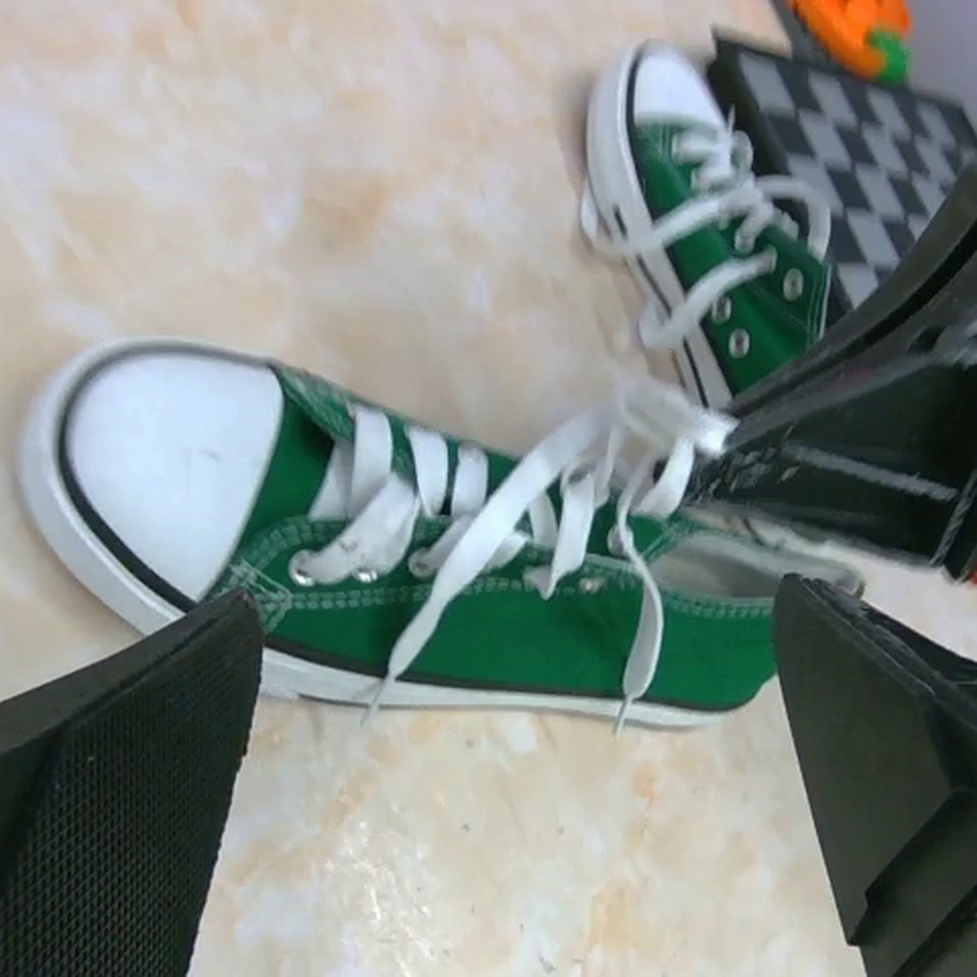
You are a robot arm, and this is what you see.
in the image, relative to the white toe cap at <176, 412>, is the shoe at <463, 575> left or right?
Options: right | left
right
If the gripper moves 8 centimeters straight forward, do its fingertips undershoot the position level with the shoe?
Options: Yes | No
No
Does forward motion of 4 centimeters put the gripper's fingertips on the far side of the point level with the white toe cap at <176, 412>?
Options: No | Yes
No
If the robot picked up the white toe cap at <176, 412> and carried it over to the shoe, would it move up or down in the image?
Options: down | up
down
